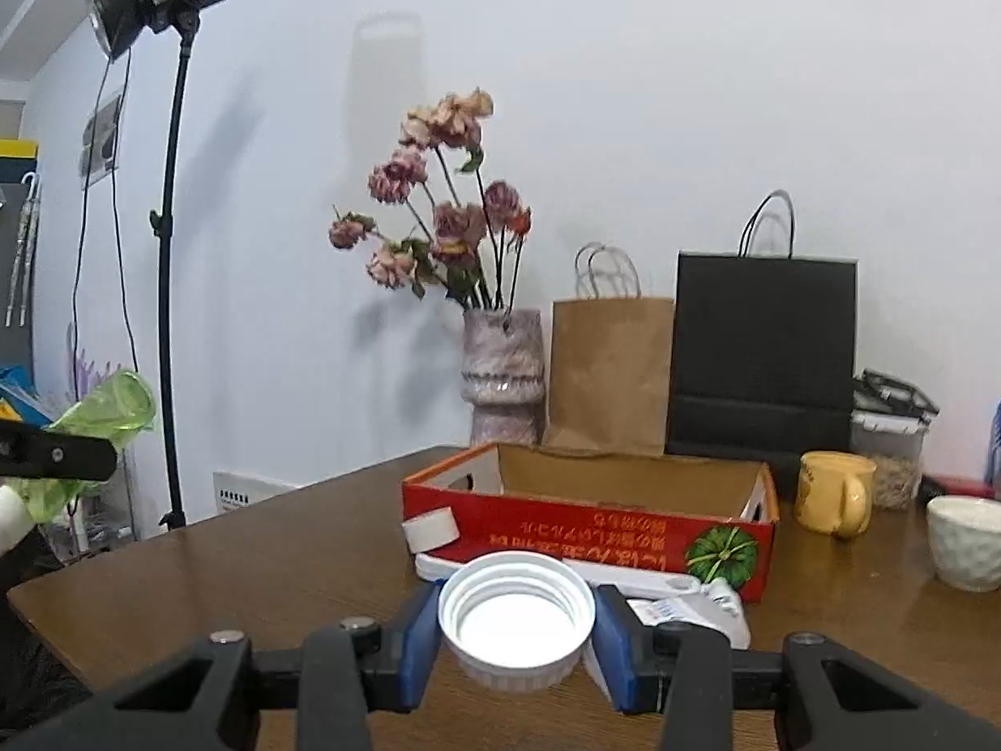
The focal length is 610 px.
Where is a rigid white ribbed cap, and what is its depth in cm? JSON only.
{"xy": [515, 620], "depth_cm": 13.6}
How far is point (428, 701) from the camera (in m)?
0.337
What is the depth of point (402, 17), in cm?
100.5
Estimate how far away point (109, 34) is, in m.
0.711
